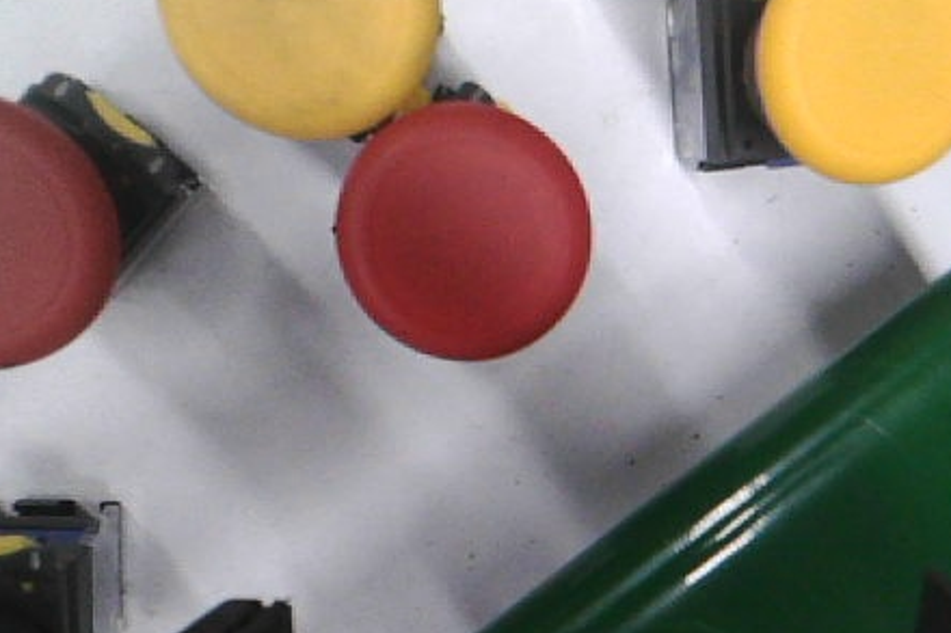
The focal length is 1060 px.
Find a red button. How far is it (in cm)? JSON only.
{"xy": [461, 230], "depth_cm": 15.8}
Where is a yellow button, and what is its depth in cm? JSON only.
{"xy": [312, 42], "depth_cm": 14.9}
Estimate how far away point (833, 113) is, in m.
0.163
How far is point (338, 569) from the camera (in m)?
0.244
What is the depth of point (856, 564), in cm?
18.9
